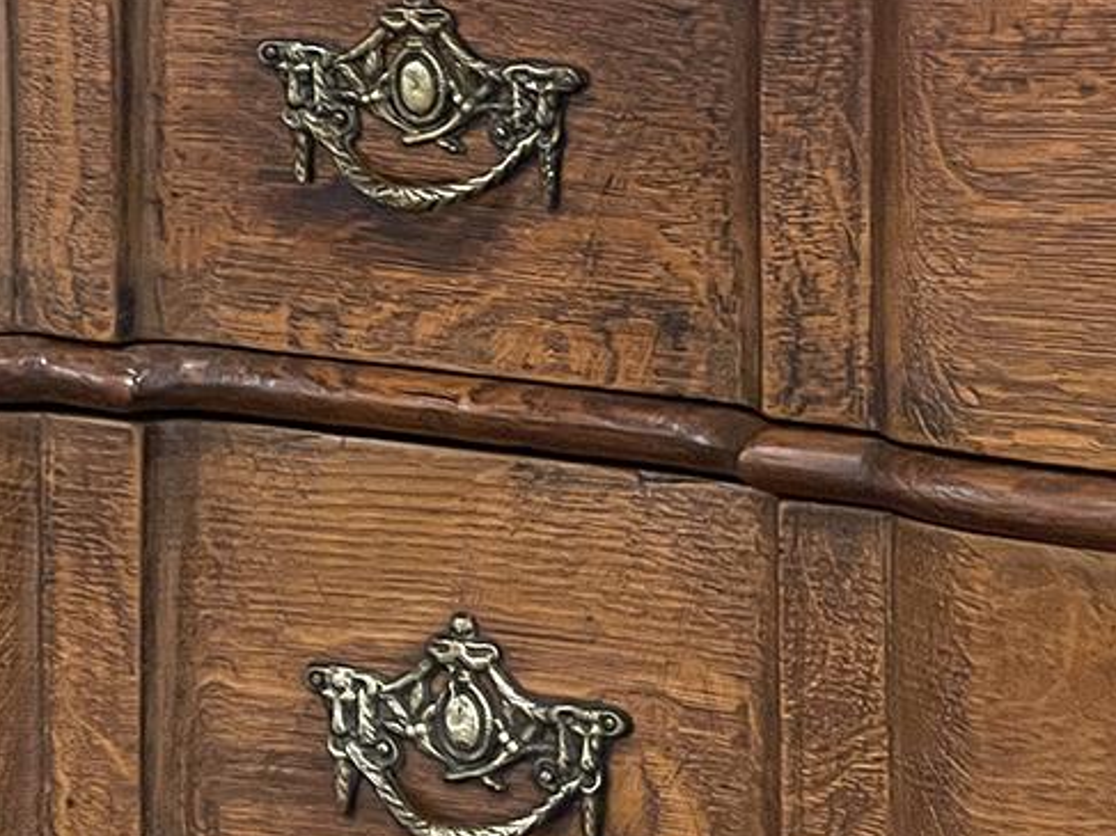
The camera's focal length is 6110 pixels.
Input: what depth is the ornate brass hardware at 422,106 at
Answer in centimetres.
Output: around 209.7 centimetres
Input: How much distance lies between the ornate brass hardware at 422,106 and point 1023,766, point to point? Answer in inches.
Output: around 12.0 inches
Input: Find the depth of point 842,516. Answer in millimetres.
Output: around 2066 millimetres
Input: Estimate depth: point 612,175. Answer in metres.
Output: around 2.080 metres
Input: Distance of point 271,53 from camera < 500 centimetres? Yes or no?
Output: yes
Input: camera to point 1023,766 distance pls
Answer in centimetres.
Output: around 204.8 centimetres
